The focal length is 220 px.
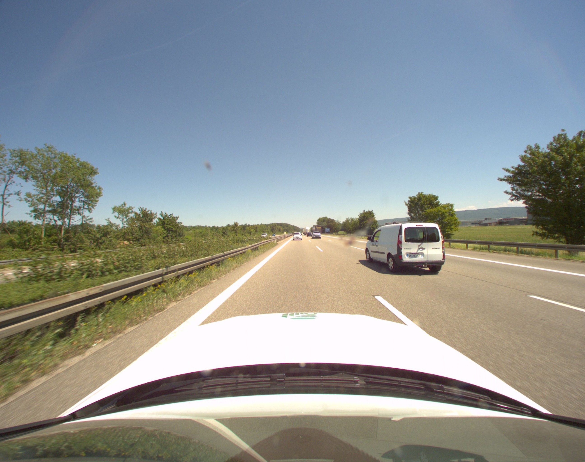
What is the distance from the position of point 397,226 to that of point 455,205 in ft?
94.7

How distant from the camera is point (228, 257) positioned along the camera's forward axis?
394 inches

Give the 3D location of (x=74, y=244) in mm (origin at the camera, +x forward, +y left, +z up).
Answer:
(25737, 26154, -1731)

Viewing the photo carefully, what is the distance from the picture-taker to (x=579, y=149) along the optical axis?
1385 cm

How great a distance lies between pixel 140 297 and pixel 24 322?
76.1 inches

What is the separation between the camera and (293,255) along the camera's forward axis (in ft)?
46.0

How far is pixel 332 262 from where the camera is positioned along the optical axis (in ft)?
34.8

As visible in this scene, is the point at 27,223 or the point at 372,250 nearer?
the point at 372,250

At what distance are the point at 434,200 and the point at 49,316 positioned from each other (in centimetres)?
3794

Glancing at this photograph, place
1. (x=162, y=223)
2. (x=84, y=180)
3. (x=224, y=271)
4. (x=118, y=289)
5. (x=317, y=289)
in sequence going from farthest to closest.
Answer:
(x=162, y=223), (x=84, y=180), (x=224, y=271), (x=317, y=289), (x=118, y=289)

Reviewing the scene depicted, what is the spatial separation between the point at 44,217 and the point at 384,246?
3299 cm

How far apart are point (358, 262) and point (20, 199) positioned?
118 feet

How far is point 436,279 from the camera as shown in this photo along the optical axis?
673cm

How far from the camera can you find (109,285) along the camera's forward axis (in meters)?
3.72

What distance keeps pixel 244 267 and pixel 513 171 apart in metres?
21.8

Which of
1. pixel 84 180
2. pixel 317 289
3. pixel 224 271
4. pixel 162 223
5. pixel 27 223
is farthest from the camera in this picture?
pixel 162 223

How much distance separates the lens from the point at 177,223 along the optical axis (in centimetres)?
4453

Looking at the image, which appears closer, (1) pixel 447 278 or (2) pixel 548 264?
(1) pixel 447 278

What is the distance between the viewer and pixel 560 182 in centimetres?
1410

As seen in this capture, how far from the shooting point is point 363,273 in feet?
25.9

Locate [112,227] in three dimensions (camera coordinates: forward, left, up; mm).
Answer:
(33785, 28498, 401)

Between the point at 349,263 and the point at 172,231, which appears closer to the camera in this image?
the point at 349,263

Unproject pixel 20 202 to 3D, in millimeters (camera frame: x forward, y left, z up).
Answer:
(24001, 30282, 2967)
